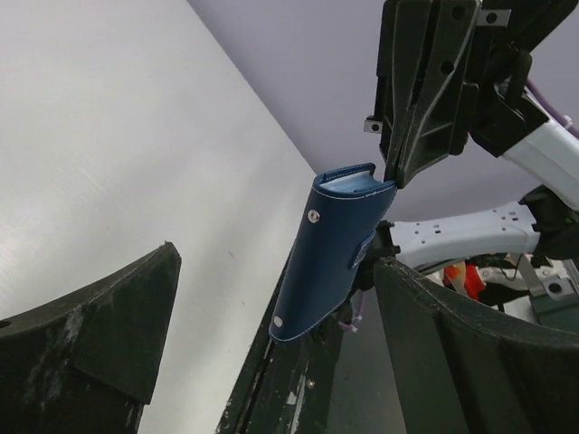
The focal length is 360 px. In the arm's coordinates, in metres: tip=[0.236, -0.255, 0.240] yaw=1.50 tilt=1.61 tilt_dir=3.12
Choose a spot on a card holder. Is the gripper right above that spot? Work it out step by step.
Card holder: at (348, 202)
Spot straight below the gripper: (56, 385)
Offset right in the picture ≈ 0.027 m
Offset up in the picture ≈ 0.043 m
Picture right, in the arm's axes = (cos(yaw), sin(yaw)) = (cos(1.50), sin(1.50)) = (0.071, 0.997)
Picture up, in the arm's axes = (-sin(yaw), cos(yaw)) = (-0.997, 0.071)
Move = offset right × picture right + offset up × picture up = 0.027 × (0.071, 0.997) + 0.043 × (-0.997, 0.071) = (-0.041, 0.030) m
Goal = tip + move = (0.236, -0.255) + (-0.041, 0.030) = (0.195, -0.225) m
Distance to move = √((-0.041)² + 0.030²) = 0.051 m
Lined up (within 0.02 m)? 0.051 ≥ 0.02, so no
